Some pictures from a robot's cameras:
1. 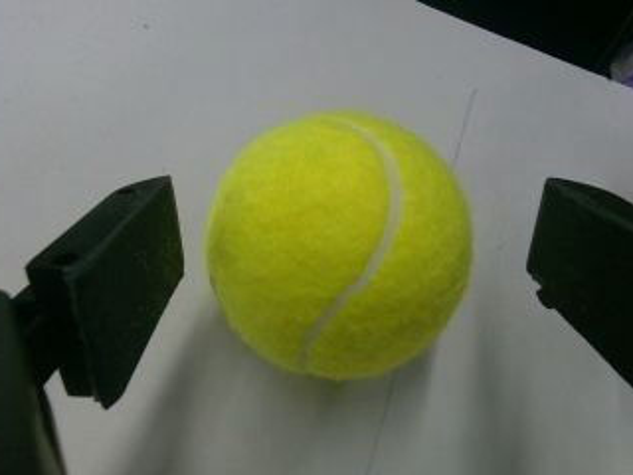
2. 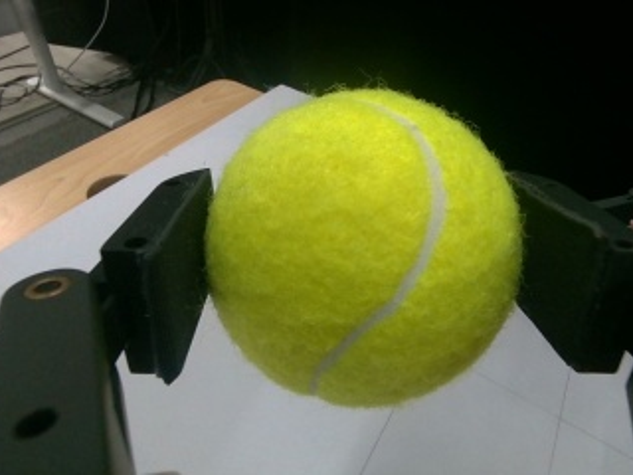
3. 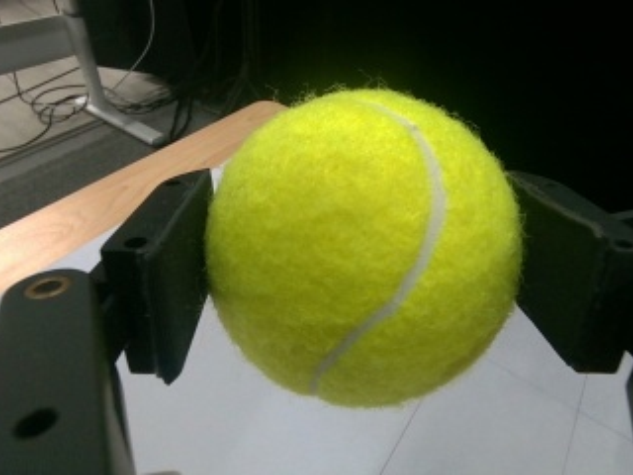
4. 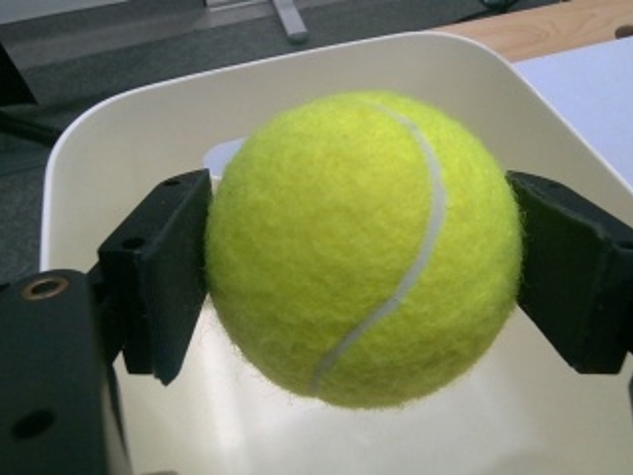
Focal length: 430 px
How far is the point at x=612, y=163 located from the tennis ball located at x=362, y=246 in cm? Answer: Around 35.1 cm.
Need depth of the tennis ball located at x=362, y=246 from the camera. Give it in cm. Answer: Around 7.6 cm.
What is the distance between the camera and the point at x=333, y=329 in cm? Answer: Around 8.0 cm.
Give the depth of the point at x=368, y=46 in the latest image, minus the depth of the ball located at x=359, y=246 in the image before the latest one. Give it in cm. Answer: 11.1 cm.
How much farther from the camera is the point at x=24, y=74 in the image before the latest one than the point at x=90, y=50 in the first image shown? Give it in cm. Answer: 197.9 cm.
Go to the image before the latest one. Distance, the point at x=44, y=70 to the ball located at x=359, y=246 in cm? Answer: Around 269.5 cm.
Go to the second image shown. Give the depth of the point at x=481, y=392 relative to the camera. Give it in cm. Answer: Around 27.6 cm.
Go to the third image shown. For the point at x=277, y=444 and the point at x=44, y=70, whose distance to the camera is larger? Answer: The point at x=44, y=70.
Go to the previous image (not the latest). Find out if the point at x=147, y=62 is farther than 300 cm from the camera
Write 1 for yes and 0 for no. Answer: 0
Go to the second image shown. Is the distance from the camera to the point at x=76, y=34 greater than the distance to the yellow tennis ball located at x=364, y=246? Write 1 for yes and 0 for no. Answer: 1
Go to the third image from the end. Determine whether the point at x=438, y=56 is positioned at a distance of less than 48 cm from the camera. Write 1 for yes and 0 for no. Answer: 0
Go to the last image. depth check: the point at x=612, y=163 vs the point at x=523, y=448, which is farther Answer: The point at x=612, y=163.
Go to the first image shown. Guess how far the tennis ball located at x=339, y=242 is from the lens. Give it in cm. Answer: Around 8.1 cm.
